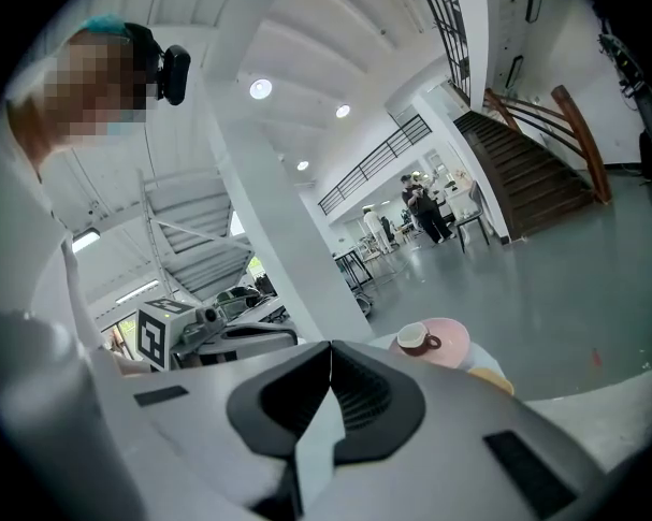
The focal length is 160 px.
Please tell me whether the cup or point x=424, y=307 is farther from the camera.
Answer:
Point x=424, y=307.
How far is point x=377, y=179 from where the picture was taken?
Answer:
About 5.20 metres.
